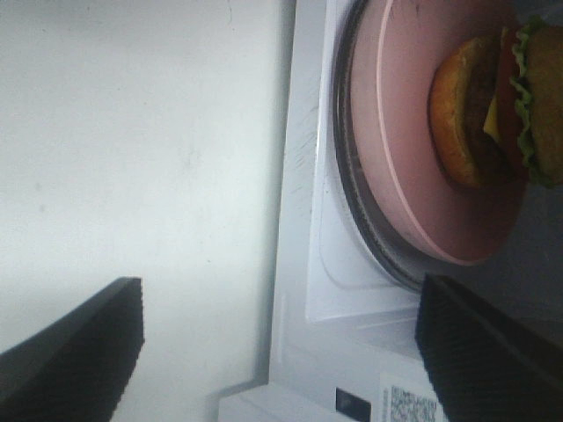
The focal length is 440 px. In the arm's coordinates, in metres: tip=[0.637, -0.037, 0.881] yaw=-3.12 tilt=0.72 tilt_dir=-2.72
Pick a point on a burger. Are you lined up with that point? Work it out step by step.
Burger: pixel (495, 105)
Spot straight below the gripper: (107, 232)
Error right in the image ≈ 0.204 m
Error up in the image ≈ 0.072 m
Image right, in the arm's axes = (cos(yaw), sin(yaw)) = (cos(-3.12), sin(-3.12)) = (-1.000, -0.022)
Image up, in the arm's axes = (-sin(yaw), cos(yaw)) = (0.022, -1.000)
Move = error right * image right + error up * image up = 0.204 * (-1.000, -0.022) + 0.072 * (0.022, -1.000) = (-0.202, -0.076) m
New position = tip + move = (0.637, -0.037) + (-0.202, -0.076) = (0.435, -0.113) m
Length of the move = sqrt((-0.202)^2 + (-0.076)^2) = 0.216 m
Lined up (within 0.02 m)? 0.216 >= 0.02, so no
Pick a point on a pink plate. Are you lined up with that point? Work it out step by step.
Pink plate: pixel (458, 224)
Spot straight below the gripper: (107, 232)
Error right in the image ≈ 0.212 m
Error up in the image ≈ -0.008 m
Image right, in the arm's axes = (cos(yaw), sin(yaw)) = (cos(-3.12), sin(-3.12)) = (-1.000, -0.022)
Image up, in the arm's axes = (-sin(yaw), cos(yaw)) = (0.022, -1.000)
Move = error right * image right + error up * image up = 0.212 * (-1.000, -0.022) + (-0.008) * (0.022, -1.000) = (-0.212, 0.003) m
New position = tip + move = (0.637, -0.037) + (-0.212, 0.003) = (0.425, -0.034) m
Length of the move = sqrt((-0.212)^2 + 0.003^2) = 0.212 m
Lined up (within 0.02 m)? 0.212 >= 0.02, so no
